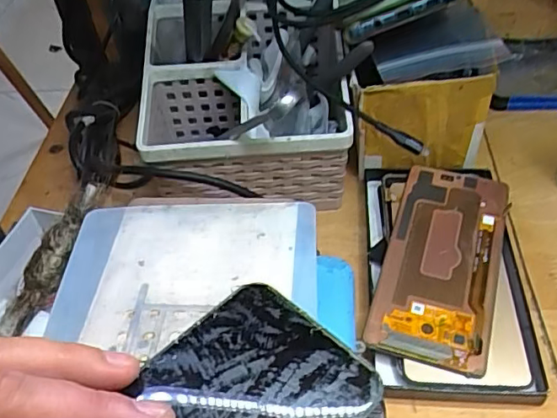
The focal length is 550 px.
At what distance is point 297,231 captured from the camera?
239 mm

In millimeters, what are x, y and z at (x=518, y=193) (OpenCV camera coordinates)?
(177, -12, 410)

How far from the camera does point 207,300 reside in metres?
0.220

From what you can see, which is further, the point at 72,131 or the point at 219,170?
the point at 72,131

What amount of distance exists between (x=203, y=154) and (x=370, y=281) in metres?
0.141

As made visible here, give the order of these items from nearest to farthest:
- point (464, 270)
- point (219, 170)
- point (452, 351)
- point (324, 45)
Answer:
point (452, 351) → point (464, 270) → point (219, 170) → point (324, 45)

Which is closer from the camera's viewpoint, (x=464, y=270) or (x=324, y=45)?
(x=464, y=270)

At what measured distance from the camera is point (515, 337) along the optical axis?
32.3 centimetres

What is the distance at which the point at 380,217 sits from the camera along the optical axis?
16.11 inches

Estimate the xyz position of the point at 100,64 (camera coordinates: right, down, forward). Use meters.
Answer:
(-0.178, -0.144, 0.554)

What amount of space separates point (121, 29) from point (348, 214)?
0.879ft

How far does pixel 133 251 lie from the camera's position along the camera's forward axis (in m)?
0.238

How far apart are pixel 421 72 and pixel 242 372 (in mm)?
249

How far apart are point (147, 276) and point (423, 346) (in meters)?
0.177

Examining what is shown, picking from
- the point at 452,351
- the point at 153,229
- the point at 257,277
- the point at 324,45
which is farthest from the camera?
the point at 324,45

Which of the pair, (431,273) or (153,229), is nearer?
(153,229)

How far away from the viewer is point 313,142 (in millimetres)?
366

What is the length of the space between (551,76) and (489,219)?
183 mm

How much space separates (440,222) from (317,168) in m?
0.092

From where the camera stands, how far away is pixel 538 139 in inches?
17.44

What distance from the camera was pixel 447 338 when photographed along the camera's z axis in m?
0.326

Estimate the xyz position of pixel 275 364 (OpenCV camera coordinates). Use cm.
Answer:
(-0.1, 5.4, 19.3)

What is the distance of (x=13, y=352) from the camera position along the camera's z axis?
0.177 metres
